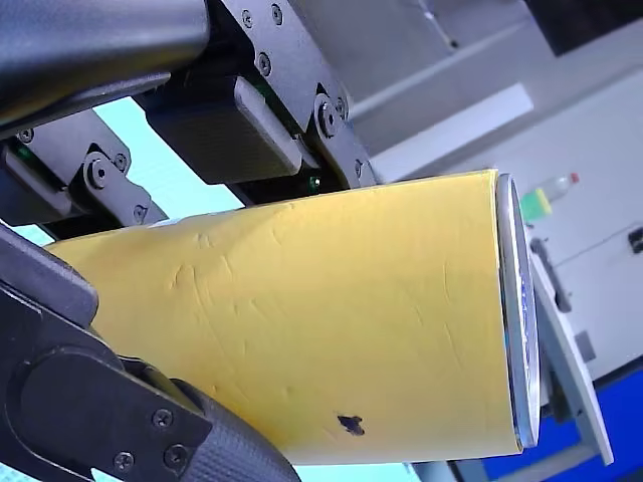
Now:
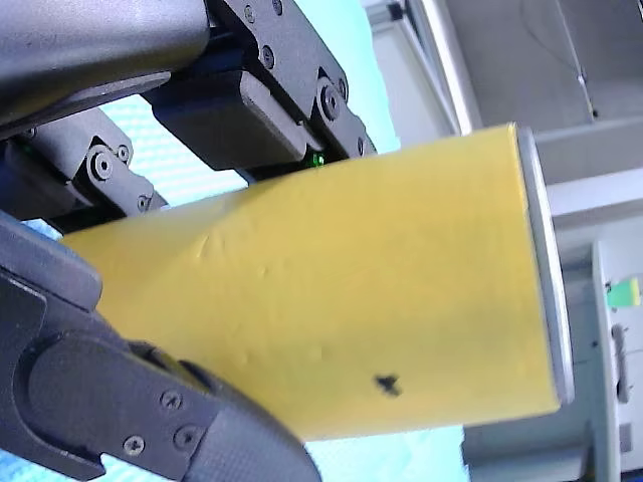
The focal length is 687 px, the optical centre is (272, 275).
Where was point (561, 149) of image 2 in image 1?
[429, 88]
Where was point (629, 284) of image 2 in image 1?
[535, 195]
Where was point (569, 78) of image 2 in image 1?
[418, 17]
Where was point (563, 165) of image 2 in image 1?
[436, 103]
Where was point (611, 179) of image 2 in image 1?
[489, 102]
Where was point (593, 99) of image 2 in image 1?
[448, 31]
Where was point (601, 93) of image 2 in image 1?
[454, 22]
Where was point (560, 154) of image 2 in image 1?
[430, 93]
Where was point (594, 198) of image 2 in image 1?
[477, 125]
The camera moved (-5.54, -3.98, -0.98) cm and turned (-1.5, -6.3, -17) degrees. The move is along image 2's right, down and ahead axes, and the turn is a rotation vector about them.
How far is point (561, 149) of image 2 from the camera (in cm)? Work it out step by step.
Match in image 1: (429, 88)
Lens distortion: too large to triangulate
Depth ≈ 212.8 cm
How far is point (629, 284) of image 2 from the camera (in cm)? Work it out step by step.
Match in image 1: (535, 195)
Lens distortion: too large to triangulate
Depth ≈ 165.5 cm
